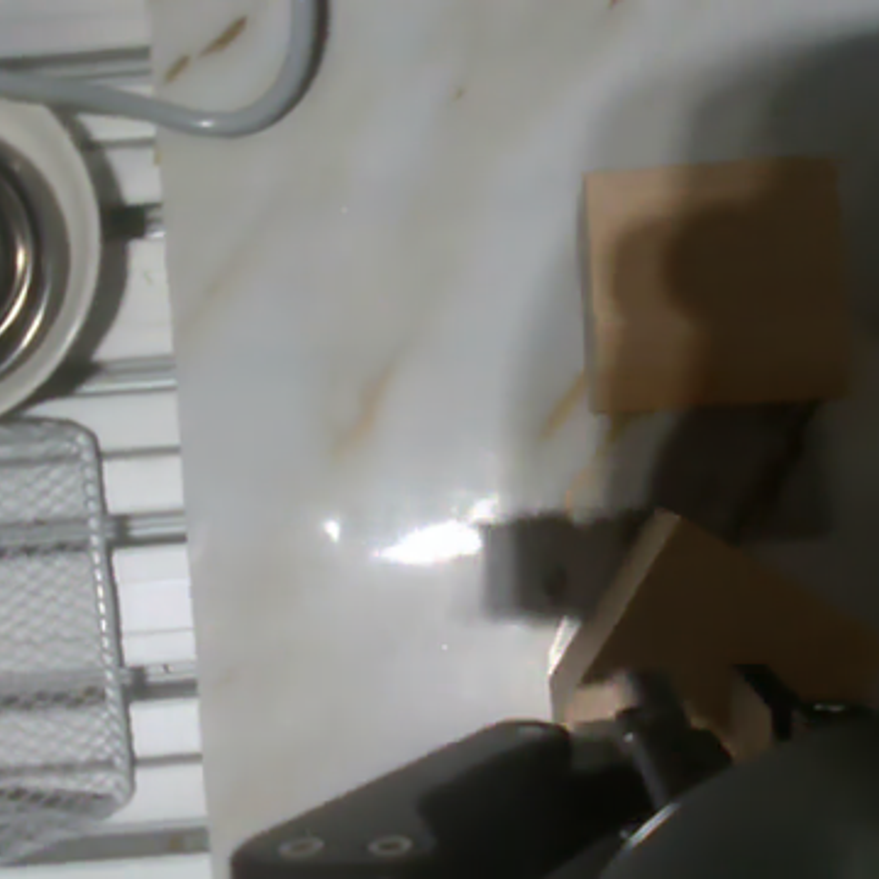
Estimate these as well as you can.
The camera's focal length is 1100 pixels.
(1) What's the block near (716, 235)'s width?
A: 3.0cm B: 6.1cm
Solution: B
